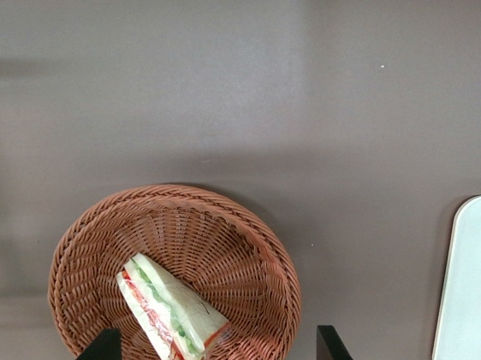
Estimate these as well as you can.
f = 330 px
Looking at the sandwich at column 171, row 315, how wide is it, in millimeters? 71 mm
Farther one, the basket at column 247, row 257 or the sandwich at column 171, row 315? The basket
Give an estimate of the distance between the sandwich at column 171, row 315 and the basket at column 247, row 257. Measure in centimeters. 11.8 cm
